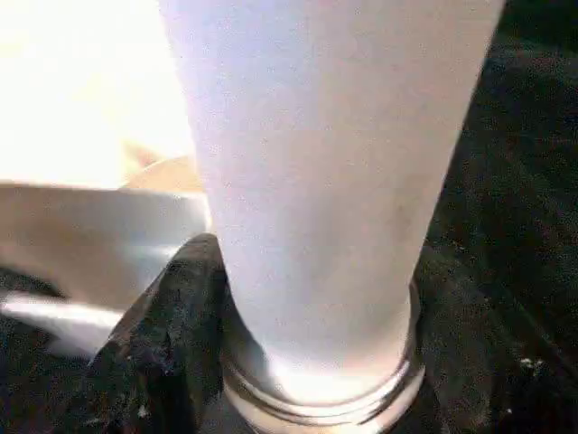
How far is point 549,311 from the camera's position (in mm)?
155

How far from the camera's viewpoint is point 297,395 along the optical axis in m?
0.08

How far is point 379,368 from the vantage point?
8.1 cm

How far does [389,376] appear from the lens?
0.271 ft

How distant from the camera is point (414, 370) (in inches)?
3.32

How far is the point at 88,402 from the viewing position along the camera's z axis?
5.1 centimetres

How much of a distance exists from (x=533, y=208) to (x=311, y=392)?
17.9cm

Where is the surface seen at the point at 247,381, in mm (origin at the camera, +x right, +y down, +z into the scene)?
(-10, 38, 84)

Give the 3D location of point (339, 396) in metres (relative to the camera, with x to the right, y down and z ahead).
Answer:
(0.011, 0.040, 0.081)

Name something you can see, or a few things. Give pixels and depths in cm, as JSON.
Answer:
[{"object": "leg", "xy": [317, 181], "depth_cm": 4.8}]

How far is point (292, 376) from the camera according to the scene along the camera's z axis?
80mm

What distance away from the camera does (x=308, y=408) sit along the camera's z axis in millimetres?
82
